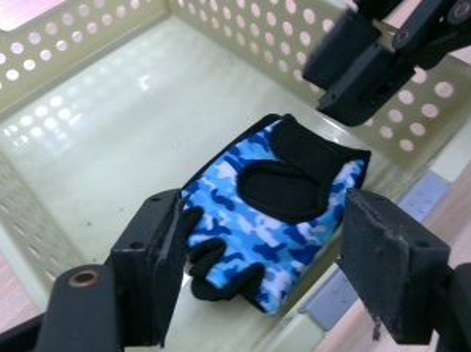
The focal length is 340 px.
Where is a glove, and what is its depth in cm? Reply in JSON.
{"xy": [263, 209], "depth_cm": 19.6}
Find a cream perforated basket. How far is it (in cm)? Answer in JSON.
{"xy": [75, 108], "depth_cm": 27.6}
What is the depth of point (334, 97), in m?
0.17
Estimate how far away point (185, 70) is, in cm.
28.8
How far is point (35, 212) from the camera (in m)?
0.20
